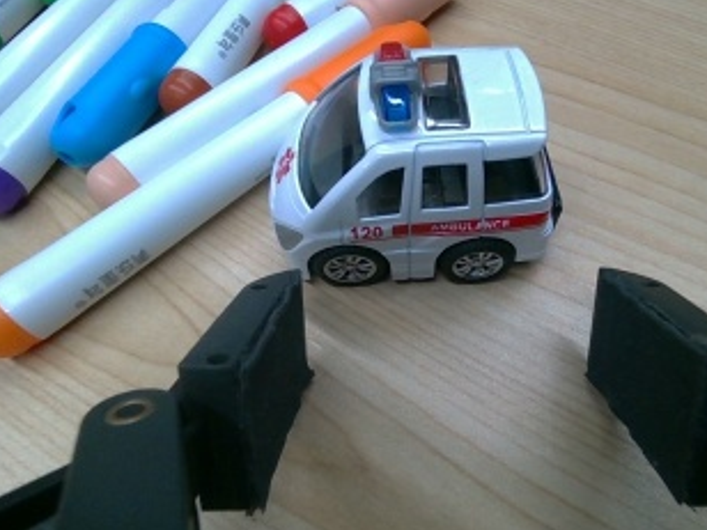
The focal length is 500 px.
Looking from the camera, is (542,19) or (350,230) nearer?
(350,230)

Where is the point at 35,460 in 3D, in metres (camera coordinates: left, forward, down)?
(0.064, 0.108, 0.040)

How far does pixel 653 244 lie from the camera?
0.118 meters

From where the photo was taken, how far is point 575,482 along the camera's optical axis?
93mm

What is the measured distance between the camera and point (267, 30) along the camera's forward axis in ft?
0.536

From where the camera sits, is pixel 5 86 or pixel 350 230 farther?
pixel 5 86

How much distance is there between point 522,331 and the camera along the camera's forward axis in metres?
0.110

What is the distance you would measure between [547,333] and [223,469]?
0.075 m

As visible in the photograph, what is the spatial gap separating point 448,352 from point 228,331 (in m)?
0.054

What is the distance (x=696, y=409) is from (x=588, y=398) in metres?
0.043

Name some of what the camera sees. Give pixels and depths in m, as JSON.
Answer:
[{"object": "orange-capped marker", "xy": [150, 223], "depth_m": 0.124}, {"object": "toy ambulance", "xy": [425, 175], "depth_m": 0.094}]

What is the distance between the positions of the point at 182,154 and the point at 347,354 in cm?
7.0

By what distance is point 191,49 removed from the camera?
15.4 centimetres

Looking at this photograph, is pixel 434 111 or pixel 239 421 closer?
pixel 239 421

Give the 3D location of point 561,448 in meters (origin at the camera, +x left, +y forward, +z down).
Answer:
(-0.042, 0.097, 0.037)

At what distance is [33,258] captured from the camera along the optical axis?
0.119m

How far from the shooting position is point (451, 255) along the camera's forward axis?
0.109m

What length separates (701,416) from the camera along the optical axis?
0.195 feet
